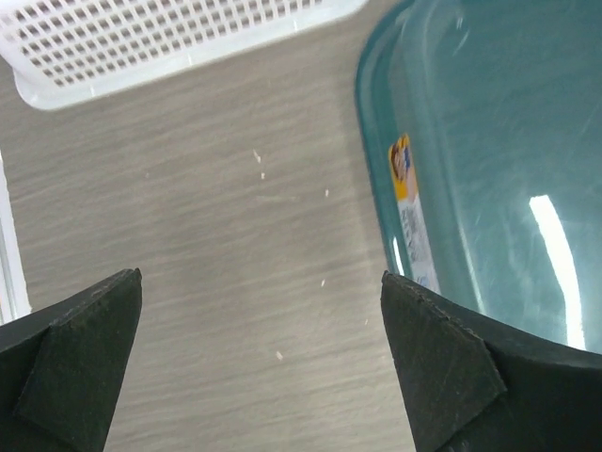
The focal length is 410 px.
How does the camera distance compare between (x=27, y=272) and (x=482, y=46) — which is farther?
(x=27, y=272)

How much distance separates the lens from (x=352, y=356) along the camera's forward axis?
32.6 centimetres

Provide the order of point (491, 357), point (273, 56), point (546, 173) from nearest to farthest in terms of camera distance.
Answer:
1. point (491, 357)
2. point (546, 173)
3. point (273, 56)

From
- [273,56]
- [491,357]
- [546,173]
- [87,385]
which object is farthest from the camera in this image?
[273,56]

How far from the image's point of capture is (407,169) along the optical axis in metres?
0.33

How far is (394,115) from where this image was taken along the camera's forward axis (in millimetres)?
336

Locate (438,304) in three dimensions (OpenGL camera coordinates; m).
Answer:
(0.036, -0.021, -0.109)

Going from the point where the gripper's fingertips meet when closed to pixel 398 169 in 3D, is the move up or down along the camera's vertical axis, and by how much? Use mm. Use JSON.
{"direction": "up", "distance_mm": 64}

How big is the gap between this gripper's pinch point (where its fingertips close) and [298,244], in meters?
0.19

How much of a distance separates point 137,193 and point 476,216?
0.928 ft

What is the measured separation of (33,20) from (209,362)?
298 mm

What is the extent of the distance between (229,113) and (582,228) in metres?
0.29

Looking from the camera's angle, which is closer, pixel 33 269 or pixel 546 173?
pixel 546 173

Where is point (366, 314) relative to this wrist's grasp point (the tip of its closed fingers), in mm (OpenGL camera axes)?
(66, -51, -179)

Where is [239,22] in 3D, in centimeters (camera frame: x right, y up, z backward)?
(-5.1, 16.8, -33.3)

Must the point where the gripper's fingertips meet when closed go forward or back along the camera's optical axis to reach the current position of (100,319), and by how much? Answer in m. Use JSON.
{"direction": "back", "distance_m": 0.042}

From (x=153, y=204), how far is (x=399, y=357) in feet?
0.92

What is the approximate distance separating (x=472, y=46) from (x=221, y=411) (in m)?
0.36

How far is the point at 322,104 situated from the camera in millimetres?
342

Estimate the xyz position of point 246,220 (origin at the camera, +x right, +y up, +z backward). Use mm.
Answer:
(-46, 4, -342)

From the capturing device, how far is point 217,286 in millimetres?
340

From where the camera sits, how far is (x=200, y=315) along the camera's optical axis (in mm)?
340

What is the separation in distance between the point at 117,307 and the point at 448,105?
11.77 inches

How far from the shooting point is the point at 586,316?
0.31 meters

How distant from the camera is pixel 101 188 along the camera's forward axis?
357 mm

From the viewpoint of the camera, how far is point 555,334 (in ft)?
1.03

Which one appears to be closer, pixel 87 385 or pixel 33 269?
pixel 87 385
